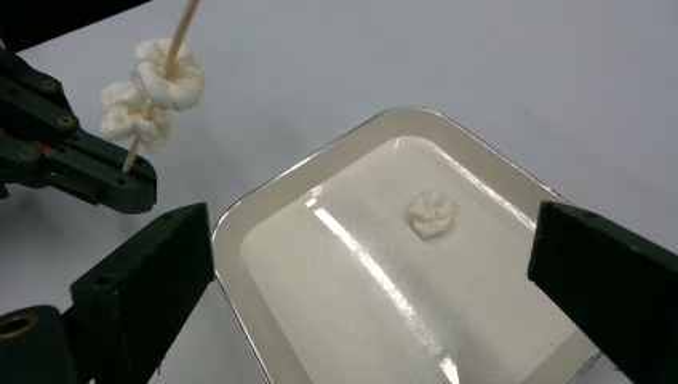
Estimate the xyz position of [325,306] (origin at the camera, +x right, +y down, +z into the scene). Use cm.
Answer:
(-0.6, 5.4, 16.3)

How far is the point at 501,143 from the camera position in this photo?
20.7 cm

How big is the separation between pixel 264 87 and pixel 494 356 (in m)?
0.233

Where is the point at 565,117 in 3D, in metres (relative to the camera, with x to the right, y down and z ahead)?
(0.140, -0.045, 0.212)

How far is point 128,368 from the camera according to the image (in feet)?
0.193

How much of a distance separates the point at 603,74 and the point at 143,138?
0.274 meters

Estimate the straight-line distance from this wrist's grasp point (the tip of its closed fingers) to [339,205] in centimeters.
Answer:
8.4

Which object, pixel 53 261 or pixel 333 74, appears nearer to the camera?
pixel 53 261

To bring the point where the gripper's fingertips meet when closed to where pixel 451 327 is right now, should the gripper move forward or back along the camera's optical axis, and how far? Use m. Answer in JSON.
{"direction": "forward", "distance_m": 0.038}

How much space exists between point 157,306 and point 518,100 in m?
0.236

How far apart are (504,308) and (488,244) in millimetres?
31

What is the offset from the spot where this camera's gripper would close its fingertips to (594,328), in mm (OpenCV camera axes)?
(47, 24, -36)

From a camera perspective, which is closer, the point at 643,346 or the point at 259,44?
the point at 643,346

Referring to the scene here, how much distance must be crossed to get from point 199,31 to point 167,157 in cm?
16.8

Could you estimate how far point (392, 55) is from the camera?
0.274m

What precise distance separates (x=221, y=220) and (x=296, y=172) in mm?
48

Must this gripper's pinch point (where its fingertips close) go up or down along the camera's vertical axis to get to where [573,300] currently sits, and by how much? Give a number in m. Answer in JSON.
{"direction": "down", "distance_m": 0.019}

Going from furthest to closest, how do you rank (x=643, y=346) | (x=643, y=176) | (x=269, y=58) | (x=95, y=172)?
1. (x=269, y=58)
2. (x=643, y=176)
3. (x=95, y=172)
4. (x=643, y=346)

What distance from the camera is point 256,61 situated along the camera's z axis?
0.296 m

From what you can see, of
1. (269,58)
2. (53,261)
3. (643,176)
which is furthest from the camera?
(269,58)

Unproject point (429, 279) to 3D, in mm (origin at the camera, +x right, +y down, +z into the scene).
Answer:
(43, 41, 163)

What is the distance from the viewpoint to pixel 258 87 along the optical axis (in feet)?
0.898

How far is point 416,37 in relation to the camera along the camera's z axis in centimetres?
28.3

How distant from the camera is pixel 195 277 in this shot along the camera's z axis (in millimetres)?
82

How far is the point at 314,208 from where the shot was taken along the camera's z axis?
197 mm

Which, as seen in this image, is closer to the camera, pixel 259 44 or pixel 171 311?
pixel 171 311

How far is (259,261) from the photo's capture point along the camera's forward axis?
0.182m
